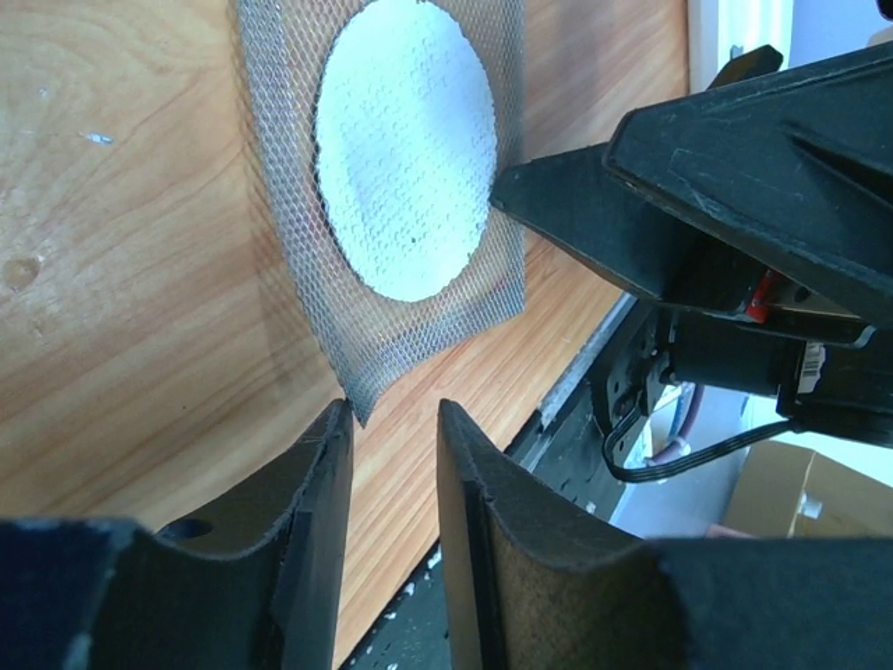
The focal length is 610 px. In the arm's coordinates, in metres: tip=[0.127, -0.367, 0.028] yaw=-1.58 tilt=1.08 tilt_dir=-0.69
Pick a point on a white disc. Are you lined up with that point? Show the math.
White disc: at (406, 105)
Where the gripper would land if lowered straight down: (331, 397)
Error right in the image ≈ 0.025 m
Error up in the image ≈ 0.080 m
Image right, in the arm's axes = (cos(yaw), sin(yaw)) = (cos(-1.58), sin(-1.58)) = (-0.009, -1.000)
Image up, in the arm's axes = (-sin(yaw), cos(yaw)) = (1.000, -0.009)
Move = error right * image right + error up * image up = 0.025 * (-0.009, -1.000) + 0.080 * (1.000, -0.009) = (0.080, -0.026) m
Goal = tip + move = (0.127, -0.367) + (0.080, -0.026) = (0.207, -0.393) m
Length of the move = sqrt(0.080^2 + (-0.026)^2) = 0.084 m
Lined up (within 0.02 m)? 0.084 >= 0.02, so no
